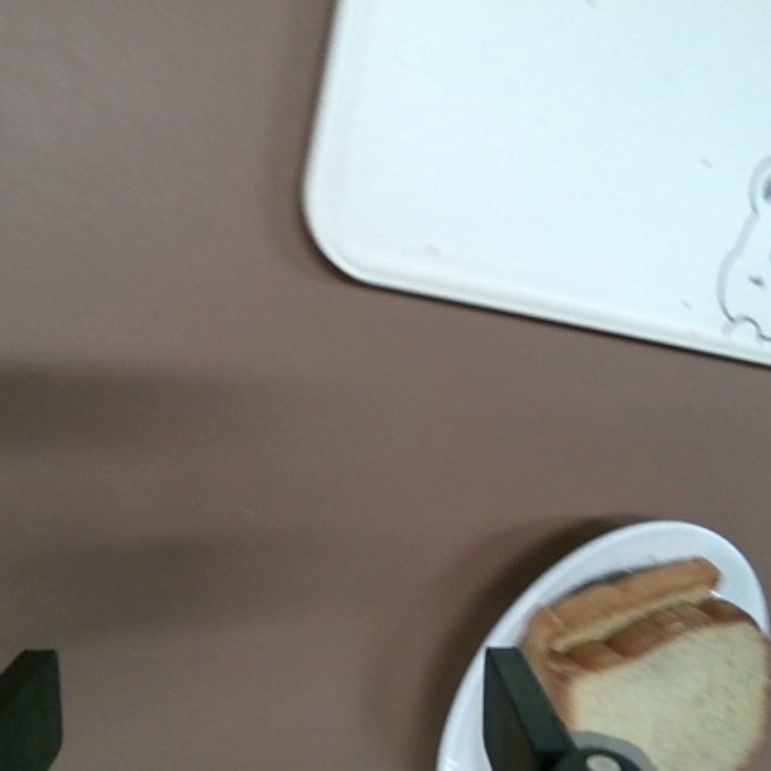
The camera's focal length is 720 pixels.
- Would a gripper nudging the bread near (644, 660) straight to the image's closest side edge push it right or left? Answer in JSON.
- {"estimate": "right"}
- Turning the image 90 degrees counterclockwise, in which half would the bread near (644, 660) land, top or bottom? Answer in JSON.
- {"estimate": "top"}
